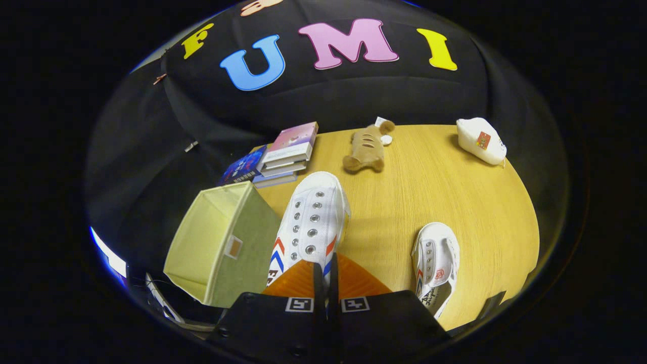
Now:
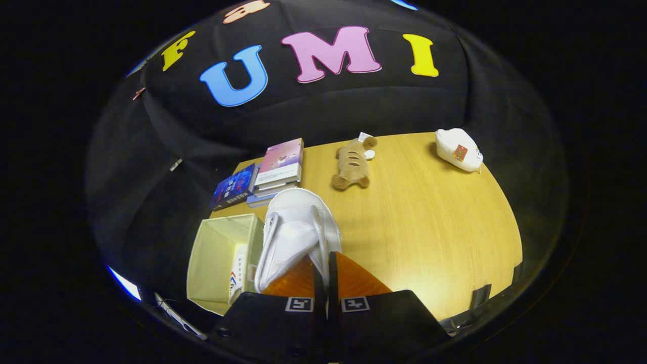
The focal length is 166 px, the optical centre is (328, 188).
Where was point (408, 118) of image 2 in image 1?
[428, 109]
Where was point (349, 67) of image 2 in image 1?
[365, 56]
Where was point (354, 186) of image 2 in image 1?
[367, 170]
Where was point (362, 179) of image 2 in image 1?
[376, 162]
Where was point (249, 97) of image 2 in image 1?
[267, 82]
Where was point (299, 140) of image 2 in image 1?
[313, 124]
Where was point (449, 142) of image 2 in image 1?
[471, 130]
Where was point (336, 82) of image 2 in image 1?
[353, 70]
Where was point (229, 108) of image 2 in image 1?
[247, 92]
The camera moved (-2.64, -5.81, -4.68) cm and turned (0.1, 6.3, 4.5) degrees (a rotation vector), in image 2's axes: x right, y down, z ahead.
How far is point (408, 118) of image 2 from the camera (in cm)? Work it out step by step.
In image 1: (428, 109)
Lens distortion: too large to triangulate
Depth ~ 65.8 cm
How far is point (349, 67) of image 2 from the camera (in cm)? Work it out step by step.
In image 1: (365, 56)
Lens distortion: too large to triangulate
Depth ~ 48.5 cm
